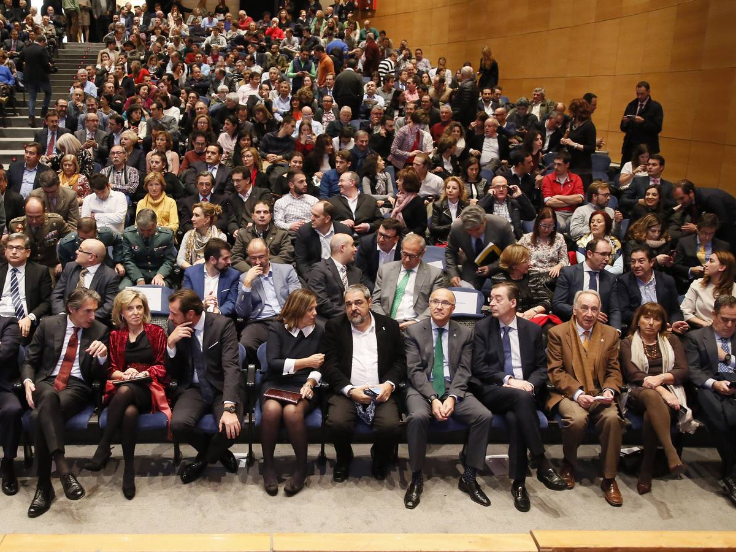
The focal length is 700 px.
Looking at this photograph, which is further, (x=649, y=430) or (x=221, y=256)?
(x=221, y=256)

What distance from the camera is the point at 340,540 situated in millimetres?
3223

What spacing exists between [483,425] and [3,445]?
2.90m

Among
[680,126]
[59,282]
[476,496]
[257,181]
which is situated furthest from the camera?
[680,126]

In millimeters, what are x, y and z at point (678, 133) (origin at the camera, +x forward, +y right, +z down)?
(8802, 3807, -1753)

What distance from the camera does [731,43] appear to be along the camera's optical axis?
8038 millimetres

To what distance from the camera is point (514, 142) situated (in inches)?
365

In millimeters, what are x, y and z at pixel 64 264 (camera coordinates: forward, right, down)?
(5578, -2493, -98)

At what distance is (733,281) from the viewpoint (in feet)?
17.5

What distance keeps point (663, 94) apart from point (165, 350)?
7566 millimetres

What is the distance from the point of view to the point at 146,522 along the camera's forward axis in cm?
387

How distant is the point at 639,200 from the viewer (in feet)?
22.3

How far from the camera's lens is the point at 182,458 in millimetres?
4505

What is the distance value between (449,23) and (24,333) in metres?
13.4

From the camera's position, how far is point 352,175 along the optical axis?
6.62 m

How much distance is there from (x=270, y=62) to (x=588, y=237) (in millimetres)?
8270

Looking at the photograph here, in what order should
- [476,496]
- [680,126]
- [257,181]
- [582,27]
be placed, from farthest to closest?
[582,27], [680,126], [257,181], [476,496]

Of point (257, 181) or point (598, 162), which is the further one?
point (598, 162)

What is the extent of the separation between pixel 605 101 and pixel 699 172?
2719mm

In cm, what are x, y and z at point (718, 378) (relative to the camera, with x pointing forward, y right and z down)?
(464, 226, 66)

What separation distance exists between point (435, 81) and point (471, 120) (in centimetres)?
117

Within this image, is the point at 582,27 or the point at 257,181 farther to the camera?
the point at 582,27

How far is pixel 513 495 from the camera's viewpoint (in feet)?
14.0
